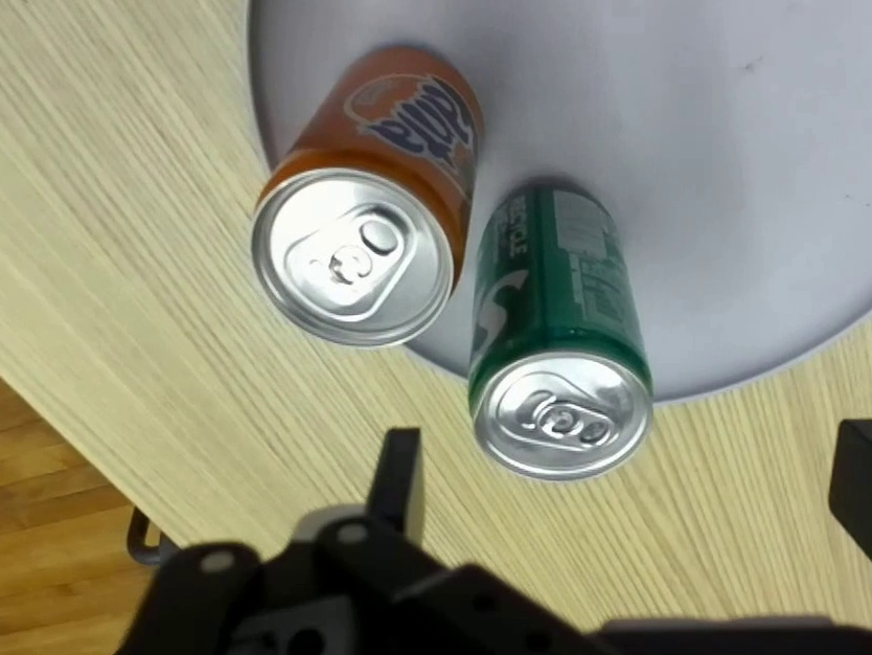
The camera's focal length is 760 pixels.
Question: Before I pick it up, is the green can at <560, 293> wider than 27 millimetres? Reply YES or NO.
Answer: YES.

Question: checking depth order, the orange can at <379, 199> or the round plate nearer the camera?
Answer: The orange can.

